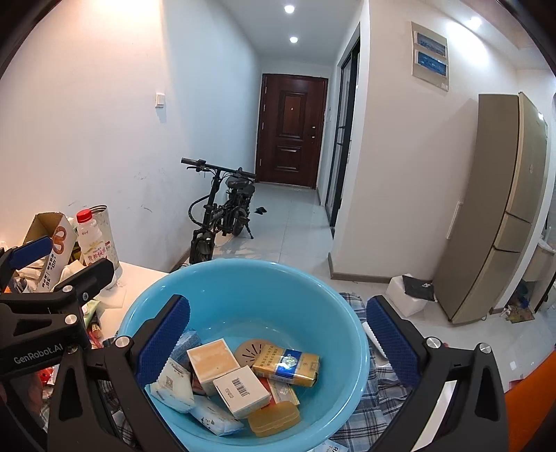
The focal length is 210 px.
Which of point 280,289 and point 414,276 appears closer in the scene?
point 280,289

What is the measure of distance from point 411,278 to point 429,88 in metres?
1.394

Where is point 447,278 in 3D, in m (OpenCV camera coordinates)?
(1.382, 0.358, 1.306)

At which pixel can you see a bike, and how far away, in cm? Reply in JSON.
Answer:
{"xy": [222, 212], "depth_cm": 156.7}

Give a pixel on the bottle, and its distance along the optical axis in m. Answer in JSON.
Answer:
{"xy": [94, 240], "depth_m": 0.328}

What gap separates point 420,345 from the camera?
0.064 meters

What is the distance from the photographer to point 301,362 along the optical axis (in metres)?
0.255

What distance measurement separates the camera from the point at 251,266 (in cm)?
34.7

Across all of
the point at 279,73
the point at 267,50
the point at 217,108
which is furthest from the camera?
the point at 279,73

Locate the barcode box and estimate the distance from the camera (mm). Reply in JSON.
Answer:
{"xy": [242, 391], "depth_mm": 193}

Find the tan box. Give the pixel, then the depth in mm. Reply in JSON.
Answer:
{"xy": [212, 360], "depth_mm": 234}

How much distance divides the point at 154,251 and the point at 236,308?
46.00 inches

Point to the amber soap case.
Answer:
[275,422]

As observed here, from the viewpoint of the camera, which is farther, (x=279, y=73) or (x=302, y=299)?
(x=279, y=73)

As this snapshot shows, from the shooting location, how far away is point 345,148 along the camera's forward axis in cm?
213.2

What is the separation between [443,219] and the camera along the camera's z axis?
50.83 inches

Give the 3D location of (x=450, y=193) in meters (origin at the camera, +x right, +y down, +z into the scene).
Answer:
(1.301, -0.312, 1.191)

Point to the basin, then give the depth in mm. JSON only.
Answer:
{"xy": [313, 289], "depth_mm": 311}

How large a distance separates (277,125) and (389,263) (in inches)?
119.59

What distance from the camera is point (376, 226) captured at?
4.628ft

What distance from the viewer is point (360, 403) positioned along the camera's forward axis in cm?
22.4

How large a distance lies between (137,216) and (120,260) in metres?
0.270

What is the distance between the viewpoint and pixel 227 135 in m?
2.193
